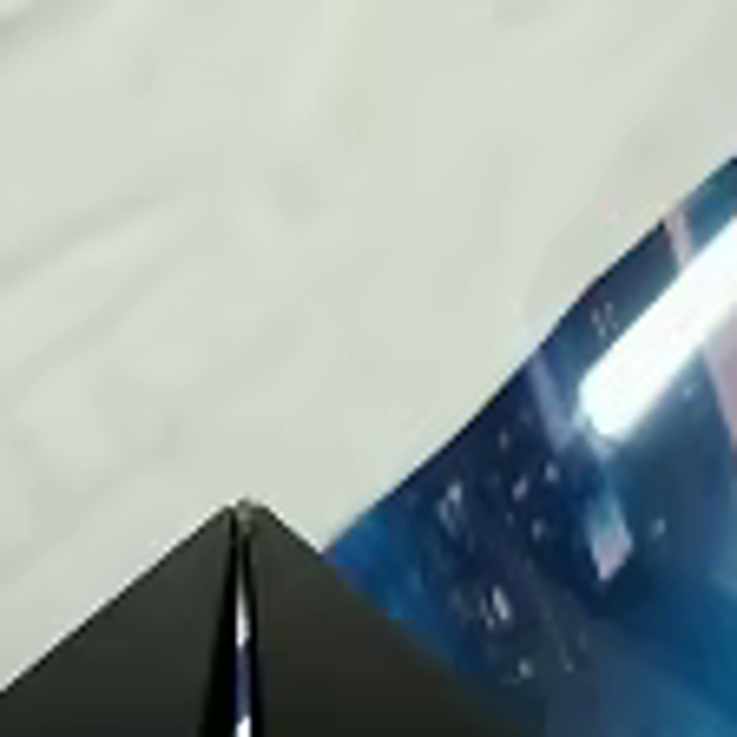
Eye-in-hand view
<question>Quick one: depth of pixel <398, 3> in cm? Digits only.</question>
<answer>32.5</answer>
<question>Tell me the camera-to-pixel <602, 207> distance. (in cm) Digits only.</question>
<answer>38.7</answer>
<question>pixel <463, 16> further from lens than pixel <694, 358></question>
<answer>No.</answer>
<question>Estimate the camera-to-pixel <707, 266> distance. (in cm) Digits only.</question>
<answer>42.7</answer>
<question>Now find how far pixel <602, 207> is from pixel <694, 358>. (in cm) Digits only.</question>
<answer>6.3</answer>
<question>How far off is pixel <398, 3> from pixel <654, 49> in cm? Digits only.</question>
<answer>9.6</answer>
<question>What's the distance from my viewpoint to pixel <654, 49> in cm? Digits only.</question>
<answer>39.6</answer>
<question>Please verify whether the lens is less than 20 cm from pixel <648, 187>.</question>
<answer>No.</answer>
